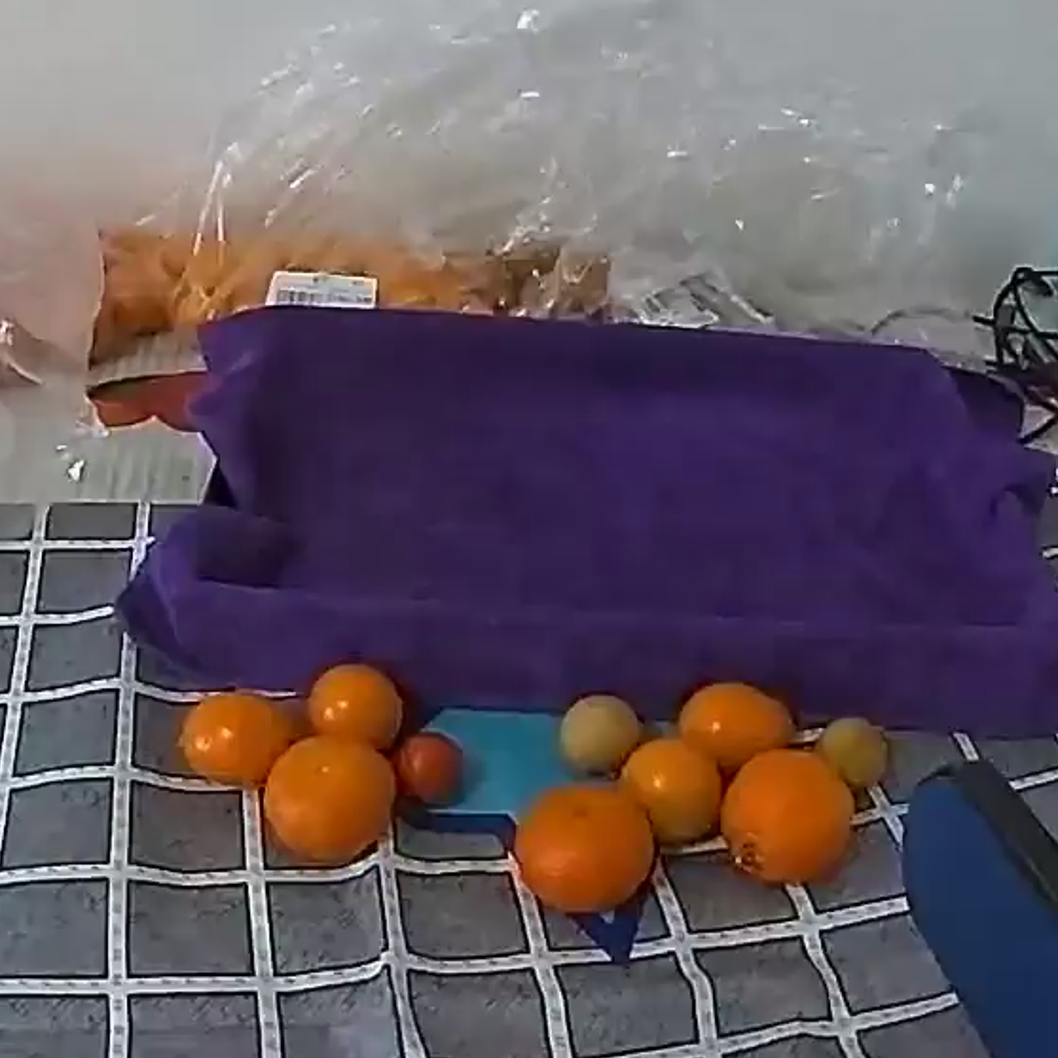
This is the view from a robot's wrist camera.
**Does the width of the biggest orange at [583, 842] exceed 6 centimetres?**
No.

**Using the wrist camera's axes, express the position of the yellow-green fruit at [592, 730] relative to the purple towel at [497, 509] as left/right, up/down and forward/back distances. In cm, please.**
Right: 2.4 centimetres, then down: 6.5 centimetres, then back: 12.0 centimetres.

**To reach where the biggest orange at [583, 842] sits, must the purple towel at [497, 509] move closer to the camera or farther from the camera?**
Closer.

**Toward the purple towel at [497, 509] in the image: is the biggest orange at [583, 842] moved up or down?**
Up.

